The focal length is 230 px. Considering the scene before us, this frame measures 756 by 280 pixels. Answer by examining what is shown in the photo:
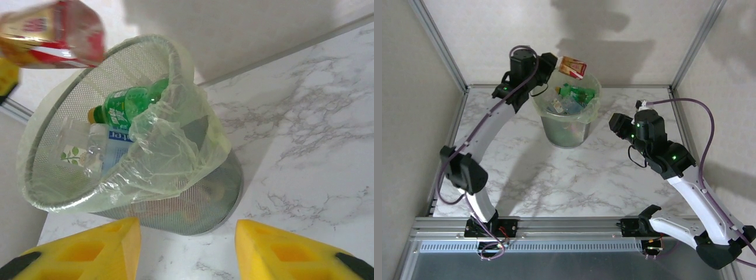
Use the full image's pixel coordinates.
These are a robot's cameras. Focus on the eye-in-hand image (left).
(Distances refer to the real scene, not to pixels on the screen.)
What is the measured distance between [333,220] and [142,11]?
542 mm

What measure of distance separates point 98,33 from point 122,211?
0.667 feet

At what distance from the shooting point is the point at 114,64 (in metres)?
0.39

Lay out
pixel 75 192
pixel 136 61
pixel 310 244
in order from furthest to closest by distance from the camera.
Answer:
pixel 136 61
pixel 75 192
pixel 310 244

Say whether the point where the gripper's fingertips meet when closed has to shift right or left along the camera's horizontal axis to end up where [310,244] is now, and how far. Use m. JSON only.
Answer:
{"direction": "right", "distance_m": 0.037}

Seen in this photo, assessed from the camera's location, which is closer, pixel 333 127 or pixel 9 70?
pixel 9 70

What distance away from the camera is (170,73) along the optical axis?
245 millimetres

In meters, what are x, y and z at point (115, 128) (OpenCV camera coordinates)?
(-0.087, -0.015, 0.278)

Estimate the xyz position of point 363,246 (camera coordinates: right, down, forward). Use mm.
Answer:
(242, 144, 312)

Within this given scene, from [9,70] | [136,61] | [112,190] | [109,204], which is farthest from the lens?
[136,61]

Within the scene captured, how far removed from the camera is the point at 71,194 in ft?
1.11

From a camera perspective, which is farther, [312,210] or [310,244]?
[312,210]

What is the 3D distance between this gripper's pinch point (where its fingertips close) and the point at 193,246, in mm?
380

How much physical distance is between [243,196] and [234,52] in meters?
0.37

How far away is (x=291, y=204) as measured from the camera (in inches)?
15.12

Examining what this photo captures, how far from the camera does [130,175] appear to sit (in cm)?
20.5

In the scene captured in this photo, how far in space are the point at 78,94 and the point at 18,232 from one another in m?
0.59

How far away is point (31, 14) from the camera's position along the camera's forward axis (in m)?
0.22

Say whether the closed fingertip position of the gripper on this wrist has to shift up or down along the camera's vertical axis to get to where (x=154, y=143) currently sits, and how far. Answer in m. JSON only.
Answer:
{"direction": "up", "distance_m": 0.035}

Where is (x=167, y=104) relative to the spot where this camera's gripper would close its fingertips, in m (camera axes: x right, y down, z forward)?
(-0.019, -0.071, 0.121)

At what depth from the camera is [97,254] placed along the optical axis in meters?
0.07

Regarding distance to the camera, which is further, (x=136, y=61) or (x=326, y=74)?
(x=326, y=74)

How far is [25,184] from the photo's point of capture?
0.29 meters

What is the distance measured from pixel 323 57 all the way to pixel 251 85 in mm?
160

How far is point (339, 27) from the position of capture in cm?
52.1

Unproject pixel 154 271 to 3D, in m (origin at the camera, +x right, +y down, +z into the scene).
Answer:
(-0.064, 0.256, 0.451)

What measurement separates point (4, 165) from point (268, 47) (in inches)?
33.92
